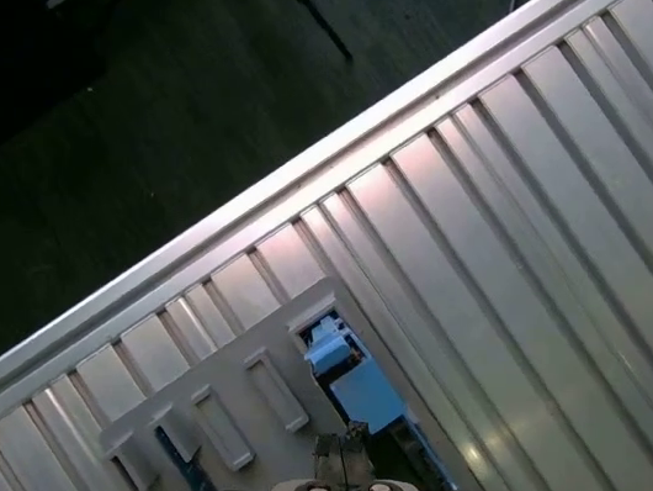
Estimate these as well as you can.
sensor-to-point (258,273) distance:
355mm
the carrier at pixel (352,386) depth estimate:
198mm
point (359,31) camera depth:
1205mm
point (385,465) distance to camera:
201mm
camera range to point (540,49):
371mm
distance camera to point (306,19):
1202mm
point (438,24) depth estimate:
1210mm
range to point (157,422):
318mm
